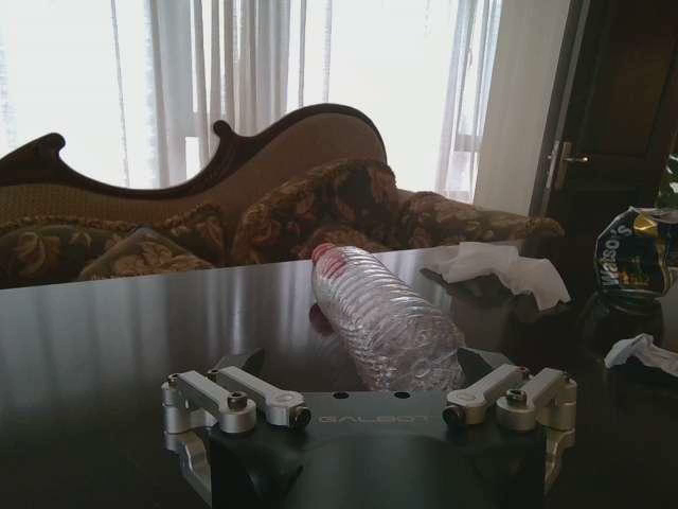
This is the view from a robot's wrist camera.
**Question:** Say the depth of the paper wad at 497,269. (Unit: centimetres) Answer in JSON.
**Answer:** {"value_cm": 45.7}

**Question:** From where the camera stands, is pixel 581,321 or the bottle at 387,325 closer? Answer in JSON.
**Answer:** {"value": "bottle at 387,325"}

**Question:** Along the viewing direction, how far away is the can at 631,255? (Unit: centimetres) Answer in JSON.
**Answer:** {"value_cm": 45.9}

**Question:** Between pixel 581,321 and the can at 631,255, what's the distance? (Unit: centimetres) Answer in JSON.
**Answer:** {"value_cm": 12.6}

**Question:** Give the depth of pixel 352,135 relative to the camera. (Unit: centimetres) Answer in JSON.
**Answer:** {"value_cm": 182.5}

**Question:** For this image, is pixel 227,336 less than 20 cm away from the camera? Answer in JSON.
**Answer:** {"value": false}

